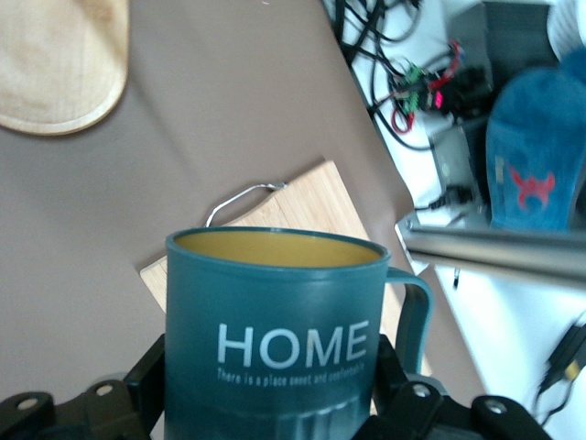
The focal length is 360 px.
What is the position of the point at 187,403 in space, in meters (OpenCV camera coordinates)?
(-0.032, 0.054, 0.105)

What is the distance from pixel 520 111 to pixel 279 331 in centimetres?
43.5

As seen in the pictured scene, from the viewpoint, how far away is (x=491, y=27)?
470 millimetres

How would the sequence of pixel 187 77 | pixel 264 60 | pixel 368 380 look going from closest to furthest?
pixel 368 380 < pixel 187 77 < pixel 264 60

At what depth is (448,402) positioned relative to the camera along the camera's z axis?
108 mm

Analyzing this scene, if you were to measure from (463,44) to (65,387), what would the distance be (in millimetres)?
623

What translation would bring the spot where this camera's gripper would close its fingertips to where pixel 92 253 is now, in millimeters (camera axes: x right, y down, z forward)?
(-178, -35, 163)

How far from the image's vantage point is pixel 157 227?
0.350m

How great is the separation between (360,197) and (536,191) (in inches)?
7.98

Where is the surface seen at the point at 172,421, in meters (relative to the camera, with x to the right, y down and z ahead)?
(-0.039, 0.063, 0.112)

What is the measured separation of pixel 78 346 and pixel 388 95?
44.6cm

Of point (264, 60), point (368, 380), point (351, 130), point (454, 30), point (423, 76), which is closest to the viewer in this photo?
point (368, 380)

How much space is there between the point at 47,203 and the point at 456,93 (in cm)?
49.8

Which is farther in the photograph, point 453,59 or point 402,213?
point 453,59

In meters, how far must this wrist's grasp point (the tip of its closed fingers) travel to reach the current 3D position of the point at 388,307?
0.323

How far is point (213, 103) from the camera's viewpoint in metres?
0.368

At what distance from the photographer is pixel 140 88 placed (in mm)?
338

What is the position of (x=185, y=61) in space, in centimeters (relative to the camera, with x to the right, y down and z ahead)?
(-11.1, -16.3, 35.4)

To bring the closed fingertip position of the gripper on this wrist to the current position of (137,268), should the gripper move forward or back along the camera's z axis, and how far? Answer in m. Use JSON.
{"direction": "forward", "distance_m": 0.179}

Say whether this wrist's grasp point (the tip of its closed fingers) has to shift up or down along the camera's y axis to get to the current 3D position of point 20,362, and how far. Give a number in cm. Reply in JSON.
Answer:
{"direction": "down", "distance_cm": 5.9}

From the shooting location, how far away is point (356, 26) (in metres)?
0.436

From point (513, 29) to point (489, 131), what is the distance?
0.581 feet

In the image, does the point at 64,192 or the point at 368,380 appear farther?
the point at 64,192

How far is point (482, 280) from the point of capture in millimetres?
564

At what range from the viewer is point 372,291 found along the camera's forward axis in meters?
0.107

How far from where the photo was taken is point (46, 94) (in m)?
0.299

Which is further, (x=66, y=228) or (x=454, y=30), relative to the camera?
(x=454, y=30)
